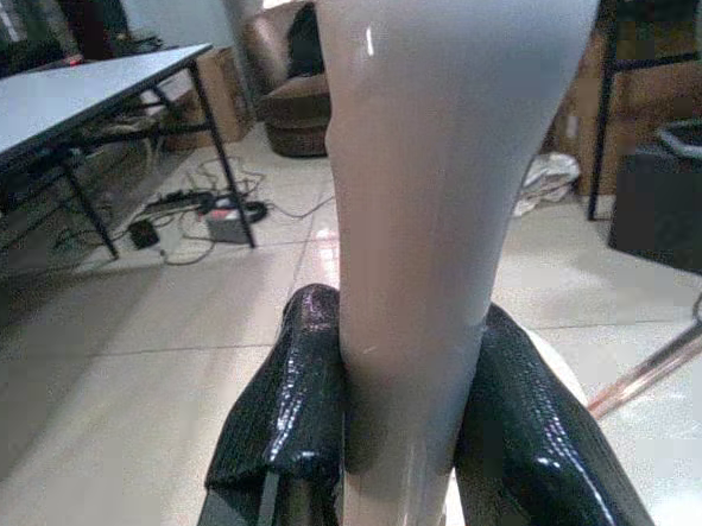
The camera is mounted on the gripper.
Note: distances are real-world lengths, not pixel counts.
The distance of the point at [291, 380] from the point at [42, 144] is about ninety centimetres.
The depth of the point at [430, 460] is eight centimetres.
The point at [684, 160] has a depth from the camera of one hundred four centimetres.
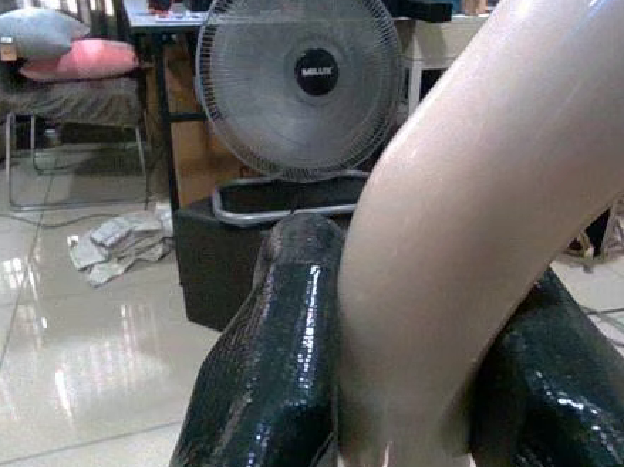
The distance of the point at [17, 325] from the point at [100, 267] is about twenty-five centimetres.
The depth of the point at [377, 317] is seven centimetres.
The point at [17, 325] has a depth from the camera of one hundred thirty-five centimetres.
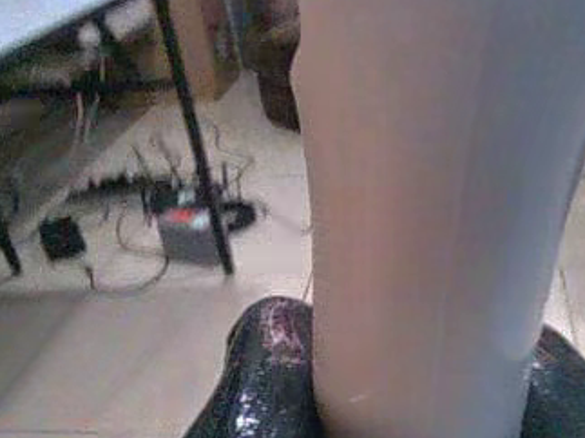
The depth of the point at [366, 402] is six centimetres.
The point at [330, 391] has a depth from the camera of seven centimetres.
